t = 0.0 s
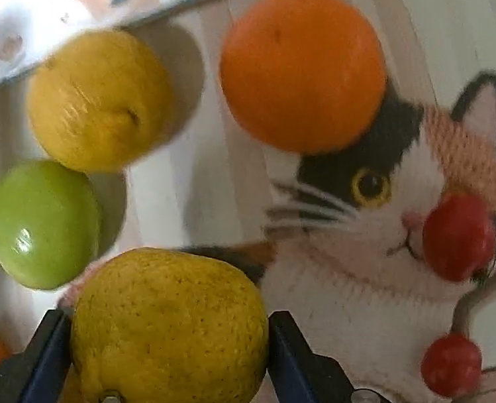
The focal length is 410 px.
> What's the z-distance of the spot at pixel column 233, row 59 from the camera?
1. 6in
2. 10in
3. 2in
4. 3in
1
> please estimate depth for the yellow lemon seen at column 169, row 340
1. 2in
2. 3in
2
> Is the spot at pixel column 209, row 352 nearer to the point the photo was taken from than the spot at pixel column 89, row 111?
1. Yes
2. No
1
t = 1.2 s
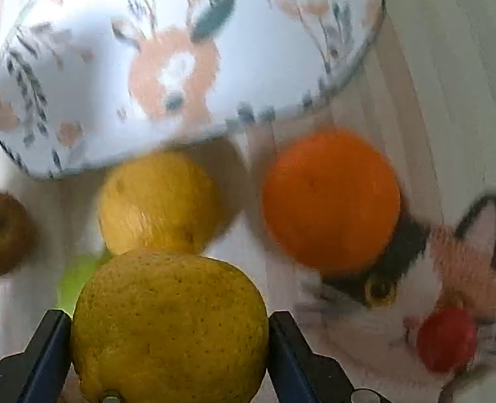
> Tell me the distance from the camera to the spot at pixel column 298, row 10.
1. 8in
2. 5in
1
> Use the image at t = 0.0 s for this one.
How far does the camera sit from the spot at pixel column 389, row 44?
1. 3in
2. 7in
2
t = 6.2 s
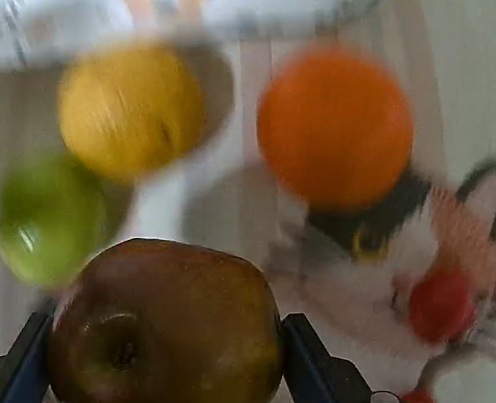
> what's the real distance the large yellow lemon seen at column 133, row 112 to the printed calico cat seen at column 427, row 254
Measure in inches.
6in.
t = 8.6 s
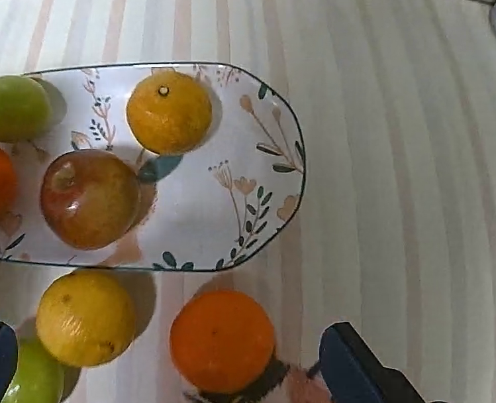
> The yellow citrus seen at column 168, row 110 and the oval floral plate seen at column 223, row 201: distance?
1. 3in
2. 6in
1
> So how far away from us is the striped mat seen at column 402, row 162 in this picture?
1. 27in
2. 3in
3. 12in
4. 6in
3
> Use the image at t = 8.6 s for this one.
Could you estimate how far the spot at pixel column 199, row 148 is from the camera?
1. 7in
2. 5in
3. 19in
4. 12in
4
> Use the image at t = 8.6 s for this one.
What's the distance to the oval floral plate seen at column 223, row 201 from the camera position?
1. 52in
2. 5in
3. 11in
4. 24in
3
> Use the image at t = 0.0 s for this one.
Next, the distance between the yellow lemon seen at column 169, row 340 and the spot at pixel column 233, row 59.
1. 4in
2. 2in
1
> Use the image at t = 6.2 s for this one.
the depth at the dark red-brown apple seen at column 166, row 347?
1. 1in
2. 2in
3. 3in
3
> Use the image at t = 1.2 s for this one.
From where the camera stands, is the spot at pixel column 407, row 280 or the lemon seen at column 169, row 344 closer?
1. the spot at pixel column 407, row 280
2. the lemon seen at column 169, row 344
2
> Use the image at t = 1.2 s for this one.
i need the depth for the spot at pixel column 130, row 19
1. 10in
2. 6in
1
